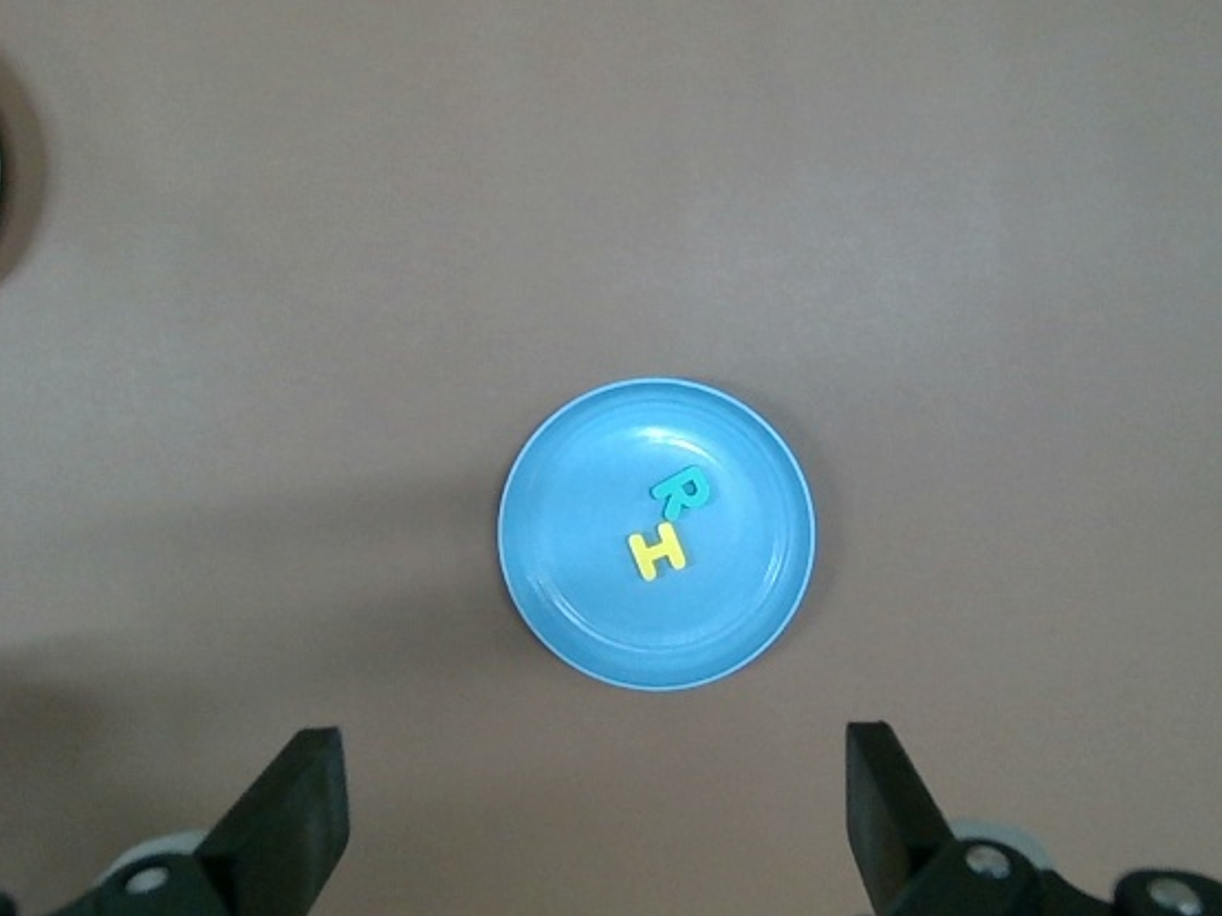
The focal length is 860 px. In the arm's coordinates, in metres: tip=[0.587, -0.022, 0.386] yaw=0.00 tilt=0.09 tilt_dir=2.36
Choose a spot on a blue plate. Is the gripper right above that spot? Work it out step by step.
Blue plate: at (657, 520)
Spot straight below the gripper: (668, 486)
Error right in the image ≈ -0.008 m
Error up in the image ≈ -0.022 m
Image right, in the arm's axes = (cos(yaw), sin(yaw)) = (cos(0.00), sin(0.00)) = (1.000, 0.000)
Image up, in the arm's axes = (-sin(yaw), cos(yaw)) = (0.000, 1.000)
Move = error right × image right + error up × image up = -0.008 × (1.000, 0.000) + (-0.022) × (0.000, 1.000) = (-0.008, -0.022) m
Target = tip + move = (0.587, -0.022) + (-0.008, -0.022) = (0.579, -0.044) m
Distance to move = √((-0.008)² + (-0.022)²) = 0.023 m
Lined up (within 0.02 m)? 0.023 ≥ 0.02, so no
